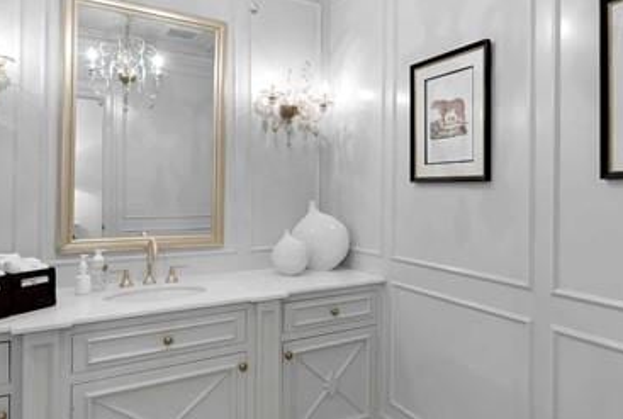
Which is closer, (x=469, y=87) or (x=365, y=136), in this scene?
(x=469, y=87)

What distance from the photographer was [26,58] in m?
2.27

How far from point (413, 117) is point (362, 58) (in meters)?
0.61

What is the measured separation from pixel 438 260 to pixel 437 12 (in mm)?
1164

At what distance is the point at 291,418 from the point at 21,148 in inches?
70.2

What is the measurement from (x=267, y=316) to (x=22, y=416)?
38.3 inches

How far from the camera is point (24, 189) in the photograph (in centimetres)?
228

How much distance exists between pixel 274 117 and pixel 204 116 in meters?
0.41

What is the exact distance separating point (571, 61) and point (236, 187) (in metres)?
1.84

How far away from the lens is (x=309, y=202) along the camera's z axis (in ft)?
9.96

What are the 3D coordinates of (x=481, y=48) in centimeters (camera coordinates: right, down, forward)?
(71, -67, 197)

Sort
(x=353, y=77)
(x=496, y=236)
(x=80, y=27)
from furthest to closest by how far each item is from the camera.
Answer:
(x=353, y=77) > (x=80, y=27) > (x=496, y=236)

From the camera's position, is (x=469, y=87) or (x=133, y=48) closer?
(x=469, y=87)

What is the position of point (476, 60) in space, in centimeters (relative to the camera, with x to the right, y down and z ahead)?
(70, -63, 200)

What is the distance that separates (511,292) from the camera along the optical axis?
188cm

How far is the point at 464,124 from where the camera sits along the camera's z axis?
2.08 meters

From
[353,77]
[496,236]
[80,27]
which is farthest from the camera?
[353,77]

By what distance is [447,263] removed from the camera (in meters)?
2.19

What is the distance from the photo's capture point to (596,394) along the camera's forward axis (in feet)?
5.16

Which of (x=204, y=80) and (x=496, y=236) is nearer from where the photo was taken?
(x=496, y=236)

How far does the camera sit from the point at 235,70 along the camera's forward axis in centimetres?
280

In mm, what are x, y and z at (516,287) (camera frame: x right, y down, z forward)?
(801, 302, 1850)

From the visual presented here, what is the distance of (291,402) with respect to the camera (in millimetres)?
2366
